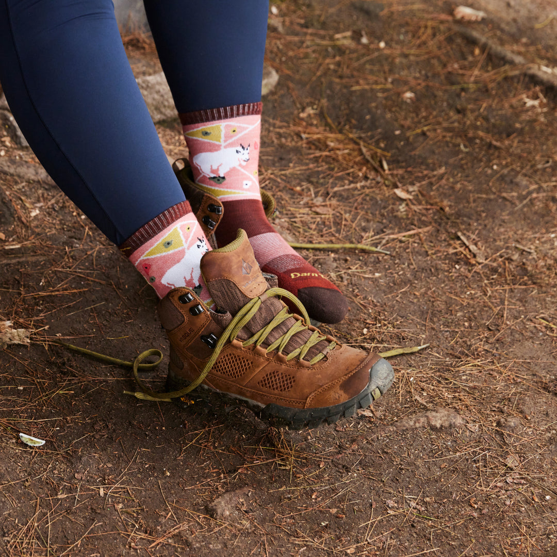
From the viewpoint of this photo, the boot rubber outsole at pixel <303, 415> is 91.7 centimetres away.
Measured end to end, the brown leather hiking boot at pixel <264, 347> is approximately 26.2 centimetres.
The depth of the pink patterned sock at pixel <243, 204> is 108.7 centimetres.
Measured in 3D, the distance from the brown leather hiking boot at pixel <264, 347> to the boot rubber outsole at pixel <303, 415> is 8.9 centimetres.
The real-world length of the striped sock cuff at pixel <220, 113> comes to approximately 10.7 centimetres.
